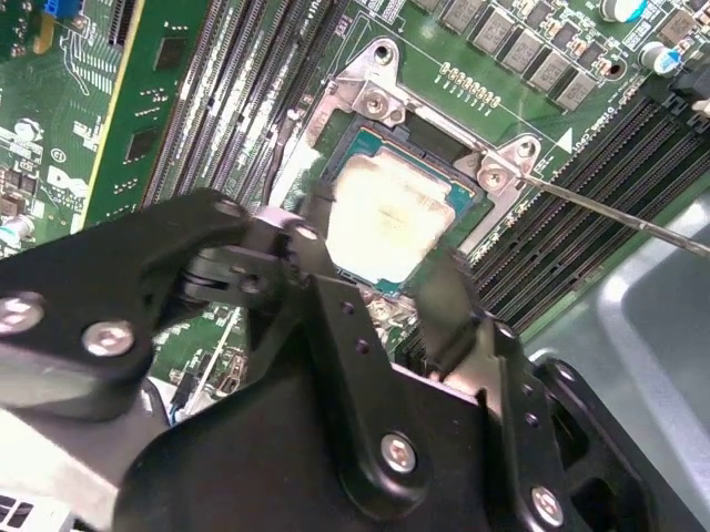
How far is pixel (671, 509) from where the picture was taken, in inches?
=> Pixel (671, 509) sits about 3.2 in away.
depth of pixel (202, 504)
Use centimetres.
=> Maybe 5.1 cm.
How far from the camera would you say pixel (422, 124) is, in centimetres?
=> I'd say 14.2 cm.
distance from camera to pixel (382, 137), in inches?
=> It's about 5.6 in away.
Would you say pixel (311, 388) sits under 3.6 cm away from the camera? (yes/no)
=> No.
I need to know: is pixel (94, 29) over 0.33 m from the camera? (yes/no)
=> No.
